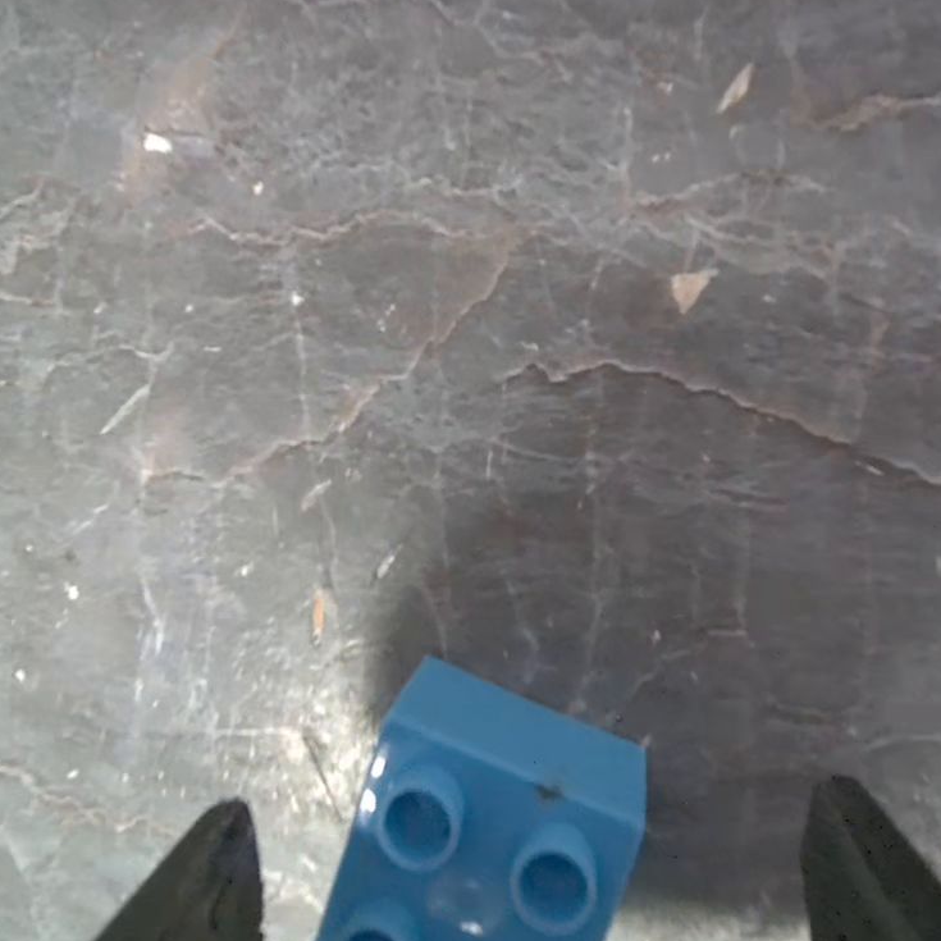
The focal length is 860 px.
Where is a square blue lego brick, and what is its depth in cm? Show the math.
Position in the image: (488, 860)
Opposite edges: (353, 822), (612, 915)
Size in the image = √((612 − 353)² + (915 − 822)²) = 275 px
Physical size ≈ 2.9 cm
Depth = focal length × physical size / size in the image = 860 × 2.9 / 275 = 9.1 cm
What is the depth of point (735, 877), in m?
0.116
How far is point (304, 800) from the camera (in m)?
0.125
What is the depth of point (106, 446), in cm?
12.8
